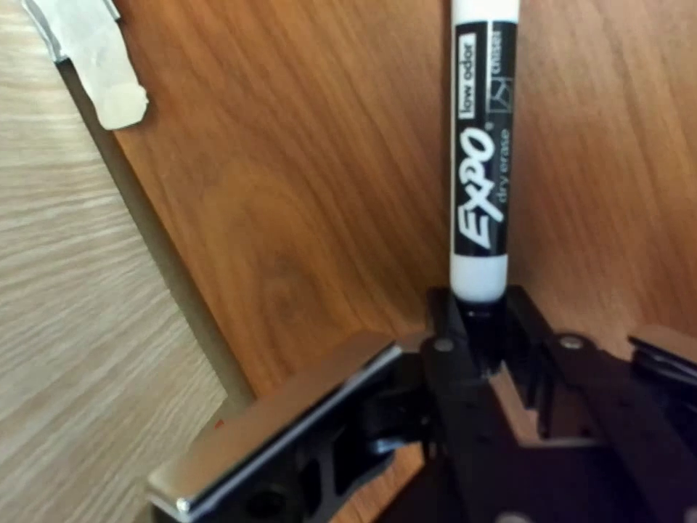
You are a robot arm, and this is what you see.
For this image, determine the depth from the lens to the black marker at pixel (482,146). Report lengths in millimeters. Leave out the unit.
144
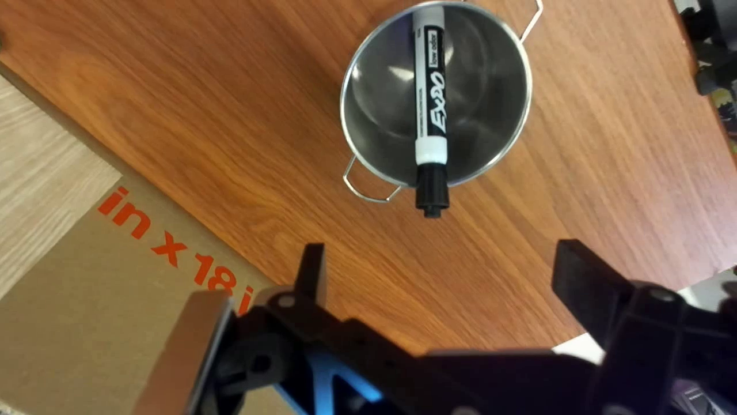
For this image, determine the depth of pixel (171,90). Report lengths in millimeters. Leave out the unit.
278
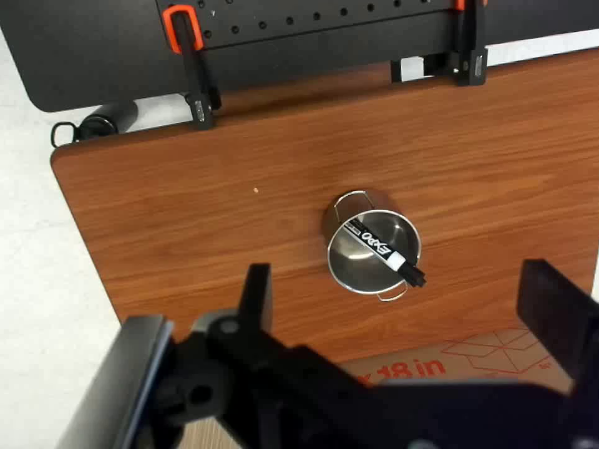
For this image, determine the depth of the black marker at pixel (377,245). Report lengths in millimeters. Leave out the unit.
469
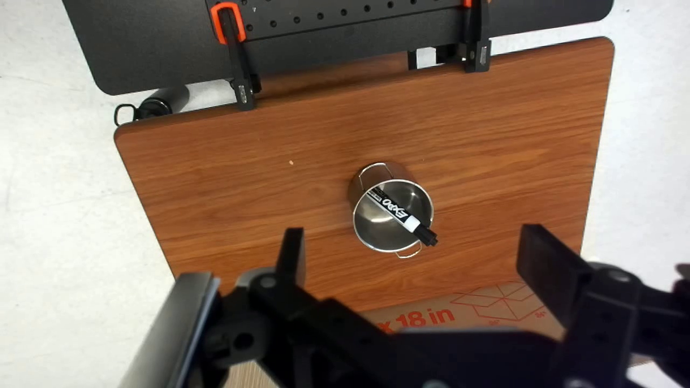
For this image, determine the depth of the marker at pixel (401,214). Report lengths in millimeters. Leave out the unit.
468
